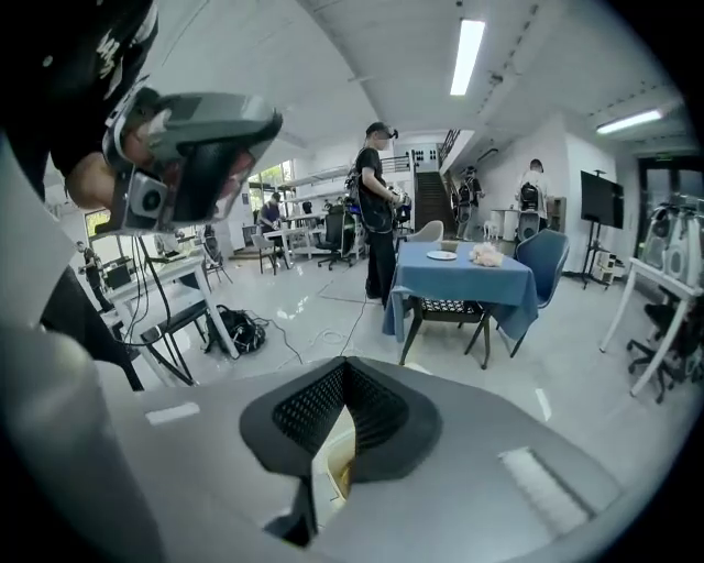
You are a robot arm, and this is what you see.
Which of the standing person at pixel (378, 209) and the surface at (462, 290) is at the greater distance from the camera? The standing person at pixel (378, 209).
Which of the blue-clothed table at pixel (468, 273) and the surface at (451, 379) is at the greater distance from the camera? The surface at (451, 379).
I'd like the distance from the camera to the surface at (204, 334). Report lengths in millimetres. 1306 millimetres.
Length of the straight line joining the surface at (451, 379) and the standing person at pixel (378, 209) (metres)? 1.267 metres.
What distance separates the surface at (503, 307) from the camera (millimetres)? 654 millimetres.
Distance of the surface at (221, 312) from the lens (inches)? 52.8 inches.
